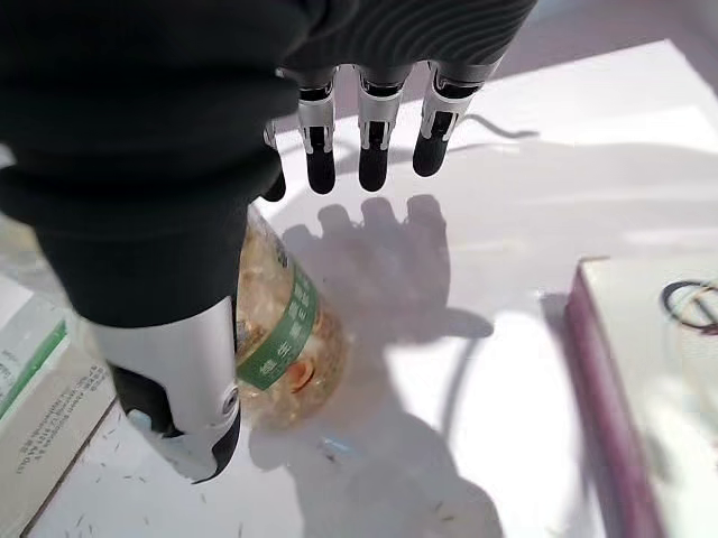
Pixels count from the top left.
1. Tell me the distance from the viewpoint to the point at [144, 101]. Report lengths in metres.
Around 0.043 metres.
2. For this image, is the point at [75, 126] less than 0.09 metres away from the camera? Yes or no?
Yes
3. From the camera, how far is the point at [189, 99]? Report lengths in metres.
0.045 metres.
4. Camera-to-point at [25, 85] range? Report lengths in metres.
Close to 0.041 metres.
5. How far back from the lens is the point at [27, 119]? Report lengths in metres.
Depth: 0.042 metres.
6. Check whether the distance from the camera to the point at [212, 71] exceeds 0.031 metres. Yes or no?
Yes
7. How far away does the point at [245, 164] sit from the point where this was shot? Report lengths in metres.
The point at [245, 164] sits about 0.056 metres away.
